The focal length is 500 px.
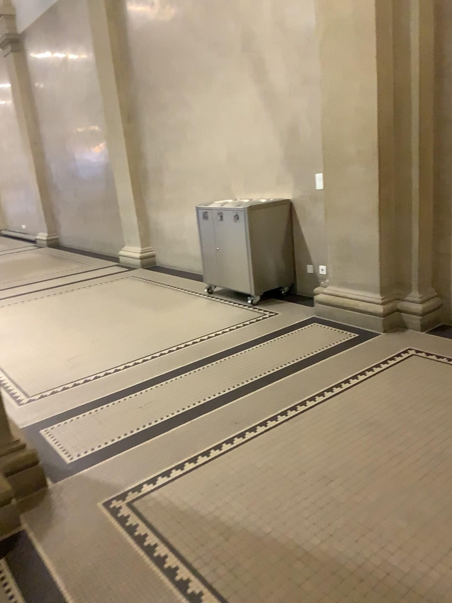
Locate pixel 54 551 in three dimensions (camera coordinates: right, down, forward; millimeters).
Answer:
(-693, 1039, 2029)

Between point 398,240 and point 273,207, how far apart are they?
1.36m

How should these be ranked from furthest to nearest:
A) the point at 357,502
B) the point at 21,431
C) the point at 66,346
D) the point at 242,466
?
1. the point at 66,346
2. the point at 21,431
3. the point at 242,466
4. the point at 357,502

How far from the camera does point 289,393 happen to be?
317cm

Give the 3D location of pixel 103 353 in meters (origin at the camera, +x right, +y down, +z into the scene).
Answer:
(-1.01, 0.49, 4.17)

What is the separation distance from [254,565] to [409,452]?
1.00 metres

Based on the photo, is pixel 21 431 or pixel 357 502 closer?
pixel 357 502

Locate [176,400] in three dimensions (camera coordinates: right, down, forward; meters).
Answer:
(-0.31, 0.68, 3.21)

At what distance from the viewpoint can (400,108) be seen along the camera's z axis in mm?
3756

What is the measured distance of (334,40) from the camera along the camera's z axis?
150 inches

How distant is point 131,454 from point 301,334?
1953mm

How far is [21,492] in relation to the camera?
230 centimetres

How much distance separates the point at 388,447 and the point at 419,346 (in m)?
1.38

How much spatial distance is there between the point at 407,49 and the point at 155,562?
3.67 m

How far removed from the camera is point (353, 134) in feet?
12.9

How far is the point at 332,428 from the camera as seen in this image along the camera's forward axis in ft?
8.90

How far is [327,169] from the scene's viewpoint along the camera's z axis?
423cm

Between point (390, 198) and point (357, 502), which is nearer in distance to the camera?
point (357, 502)

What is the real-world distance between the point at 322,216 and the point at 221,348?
58.9 inches

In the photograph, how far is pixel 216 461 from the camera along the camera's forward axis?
2.53m

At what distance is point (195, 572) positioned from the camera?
1.85m

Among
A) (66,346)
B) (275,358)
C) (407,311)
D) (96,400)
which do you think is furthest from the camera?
(66,346)
